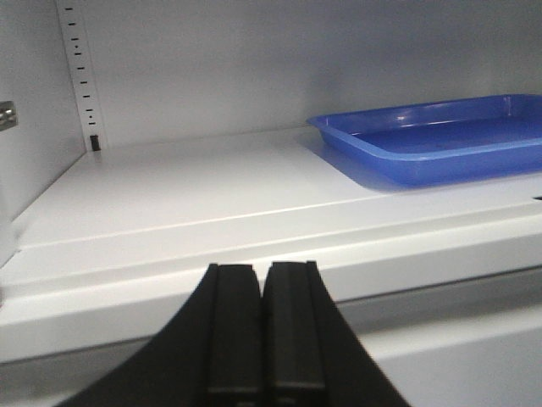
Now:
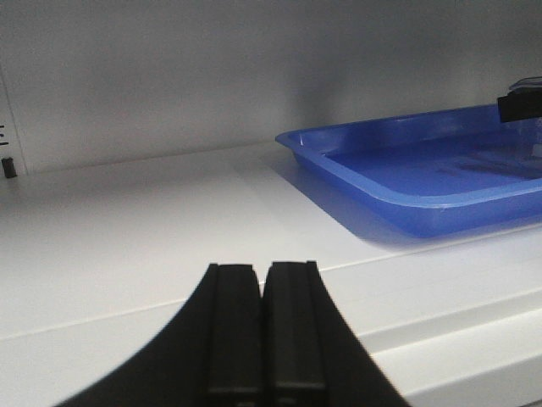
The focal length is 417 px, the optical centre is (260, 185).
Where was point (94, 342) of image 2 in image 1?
[184, 235]
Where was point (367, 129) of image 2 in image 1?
[385, 114]
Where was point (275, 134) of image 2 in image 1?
[307, 118]
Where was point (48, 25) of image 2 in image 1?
[128, 29]
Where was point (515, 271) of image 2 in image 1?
[468, 204]
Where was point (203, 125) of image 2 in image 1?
[247, 112]
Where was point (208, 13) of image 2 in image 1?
[254, 17]
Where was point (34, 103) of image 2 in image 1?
[115, 92]
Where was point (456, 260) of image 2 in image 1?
[429, 198]
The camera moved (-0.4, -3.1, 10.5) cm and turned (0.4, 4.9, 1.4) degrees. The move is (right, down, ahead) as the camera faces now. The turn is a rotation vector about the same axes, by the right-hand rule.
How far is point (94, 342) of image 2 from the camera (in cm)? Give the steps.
Same point in image 1: (184, 235)
Lens distortion: small
With the camera's turn undone = (184, 235) rotated by (-0.4, -4.9, -1.4) degrees = (148, 241)
Disparity in y = 241 - 342 = -101 px
Pixels from centre = 241 - 185 = 56 px
Depth = (focal length · move down - pixels from centre · move ahead) / disparity = (417 · (-3.1) - 56 · 10.5) / (-101) = (-1292.7 - 588) / (-101) = -1880.7 / (-101) = 18.6 cm
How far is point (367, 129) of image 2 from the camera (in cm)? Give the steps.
Same point in image 1: (385, 114)
Lens distortion: small
With the camera's turn undone = (385, 114) rotated by (-0.4, -4.9, -1.4) degrees = (345, 116)
Disparity in x = 345 - 367 = -22 px
Pixels from centre = 345 - 260 = 85 px
Depth = (focal length · move right - pixels from centre · move ahead) / disparity = (417 · (-0.4) - 85 · 10.5) / (-22) = (-166.8 - 892.5) / (-22) = -1059.3 / (-22) = 48.1 cm
